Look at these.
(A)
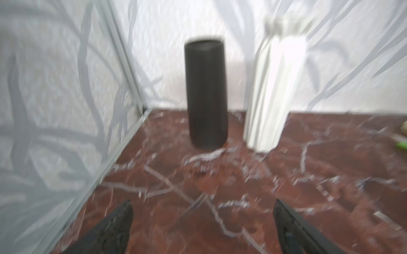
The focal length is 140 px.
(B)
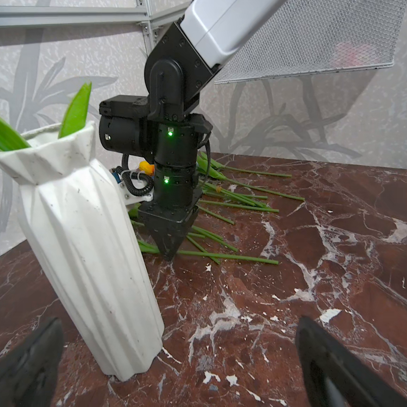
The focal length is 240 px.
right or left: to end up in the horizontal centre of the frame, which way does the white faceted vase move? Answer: Right
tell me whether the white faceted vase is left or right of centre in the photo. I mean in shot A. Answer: Right
